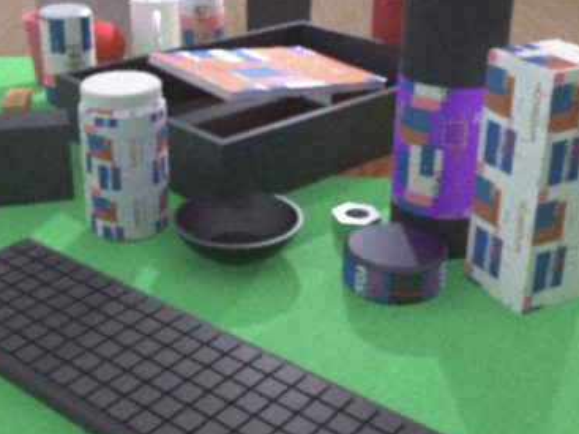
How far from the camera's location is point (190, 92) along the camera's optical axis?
1.14 m

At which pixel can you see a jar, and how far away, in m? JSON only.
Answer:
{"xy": [125, 155], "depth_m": 0.751}

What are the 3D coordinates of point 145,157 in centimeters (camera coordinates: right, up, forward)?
(-12.4, 5.2, 76.0)

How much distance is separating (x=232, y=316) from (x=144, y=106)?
196mm

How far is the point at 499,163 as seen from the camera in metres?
0.68

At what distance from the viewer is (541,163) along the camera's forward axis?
64.2cm

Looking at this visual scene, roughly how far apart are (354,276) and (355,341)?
67mm

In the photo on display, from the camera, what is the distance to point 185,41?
3.883ft

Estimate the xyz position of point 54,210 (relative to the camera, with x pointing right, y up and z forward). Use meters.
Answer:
(-0.227, 0.006, 0.851)

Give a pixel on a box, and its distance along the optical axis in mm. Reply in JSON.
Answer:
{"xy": [540, 171], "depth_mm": 645}

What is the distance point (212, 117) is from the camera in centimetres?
109.1

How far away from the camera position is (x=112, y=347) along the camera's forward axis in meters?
0.62

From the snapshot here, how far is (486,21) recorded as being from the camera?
2.259ft

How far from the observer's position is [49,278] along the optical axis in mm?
701

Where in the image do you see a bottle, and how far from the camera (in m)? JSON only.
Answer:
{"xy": [448, 67], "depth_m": 0.703}

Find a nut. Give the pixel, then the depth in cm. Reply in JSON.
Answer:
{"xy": [352, 220], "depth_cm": 79.8}
